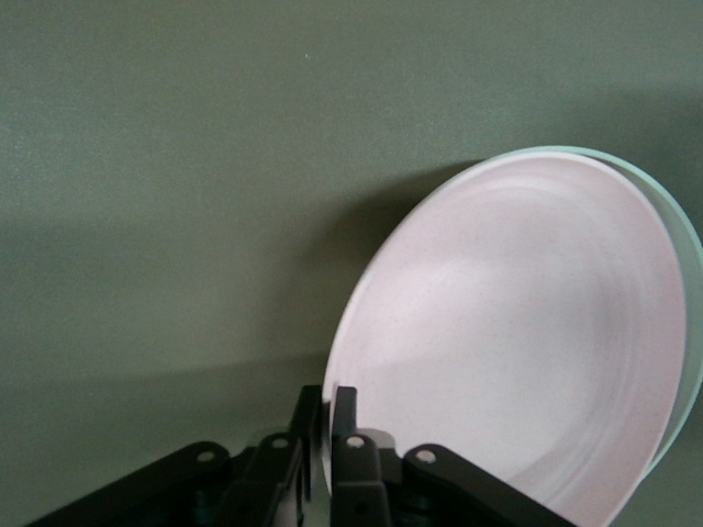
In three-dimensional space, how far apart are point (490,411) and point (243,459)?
around 12.8cm
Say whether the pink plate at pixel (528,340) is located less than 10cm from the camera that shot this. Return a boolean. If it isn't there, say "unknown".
false
